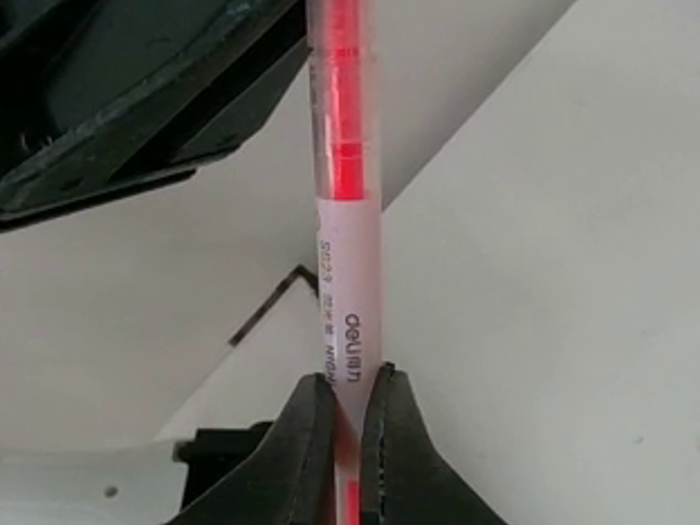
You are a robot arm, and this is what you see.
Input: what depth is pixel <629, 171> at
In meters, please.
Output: 0.546
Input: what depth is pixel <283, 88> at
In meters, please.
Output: 0.159
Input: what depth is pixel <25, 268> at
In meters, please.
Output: 0.687
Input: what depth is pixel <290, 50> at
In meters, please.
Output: 0.141
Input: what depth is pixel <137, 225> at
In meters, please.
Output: 0.697
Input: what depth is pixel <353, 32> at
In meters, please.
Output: 0.125
